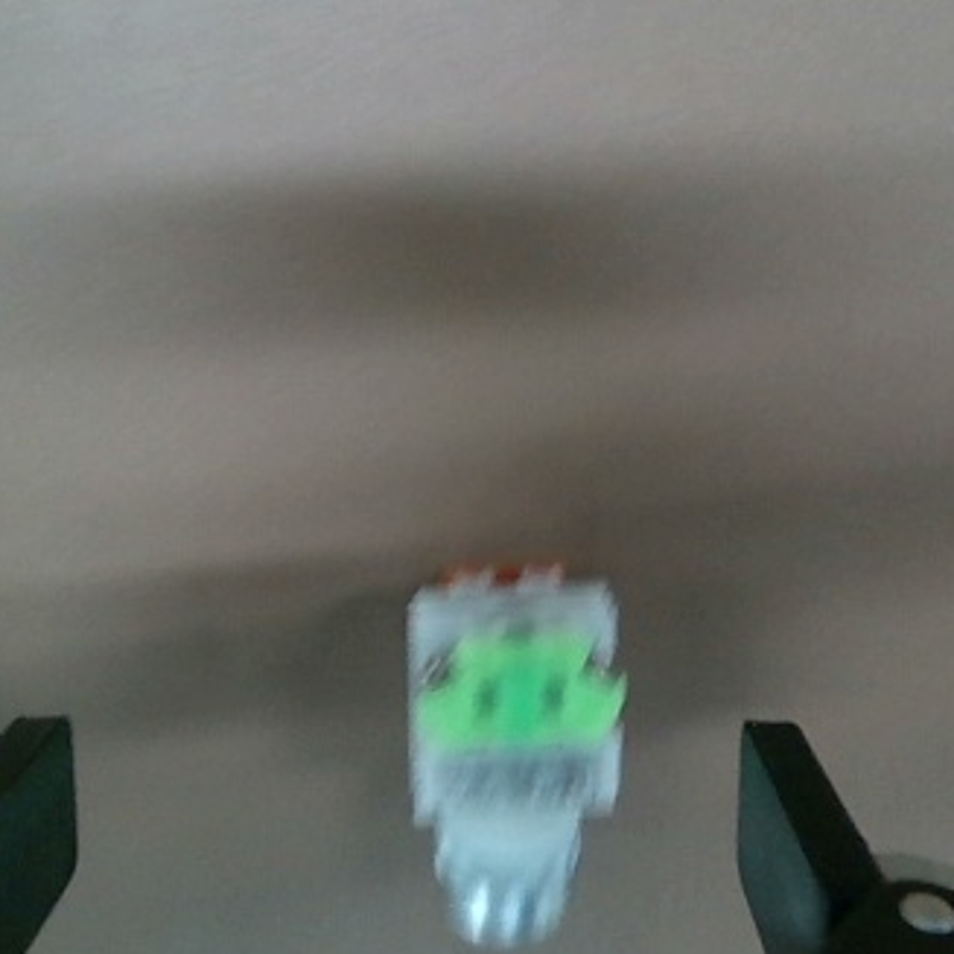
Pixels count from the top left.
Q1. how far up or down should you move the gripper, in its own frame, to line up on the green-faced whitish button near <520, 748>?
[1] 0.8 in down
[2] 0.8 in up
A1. 1

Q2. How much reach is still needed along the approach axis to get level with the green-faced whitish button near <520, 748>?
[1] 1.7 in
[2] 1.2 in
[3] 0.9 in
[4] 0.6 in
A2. 1

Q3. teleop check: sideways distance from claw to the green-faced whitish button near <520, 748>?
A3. 0.7 in to the right.

